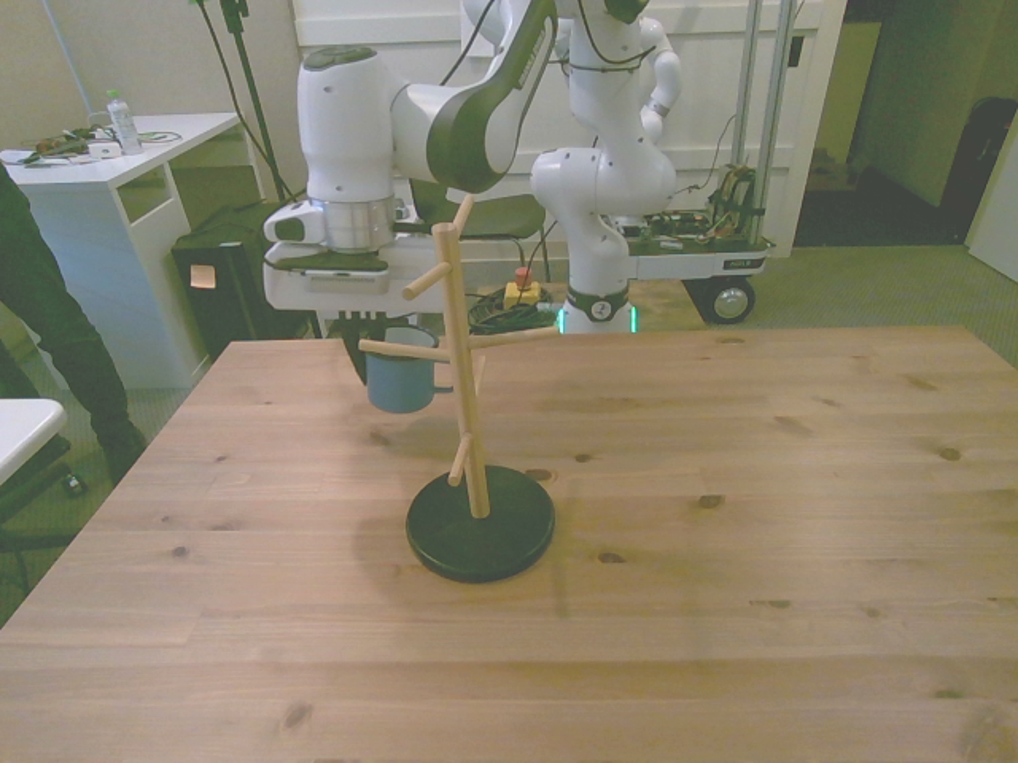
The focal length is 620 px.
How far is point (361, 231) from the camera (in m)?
0.611
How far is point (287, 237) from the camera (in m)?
0.621
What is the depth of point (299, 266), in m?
0.654
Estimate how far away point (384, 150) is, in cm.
59.3
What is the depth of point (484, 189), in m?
0.635
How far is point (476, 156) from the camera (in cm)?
59.1
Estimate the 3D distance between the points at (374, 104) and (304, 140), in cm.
7.5
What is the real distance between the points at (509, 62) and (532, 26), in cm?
5.7
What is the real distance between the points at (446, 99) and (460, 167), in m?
0.066
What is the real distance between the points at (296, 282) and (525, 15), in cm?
37.0
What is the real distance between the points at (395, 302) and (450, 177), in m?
0.149
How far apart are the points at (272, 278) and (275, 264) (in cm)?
1.8
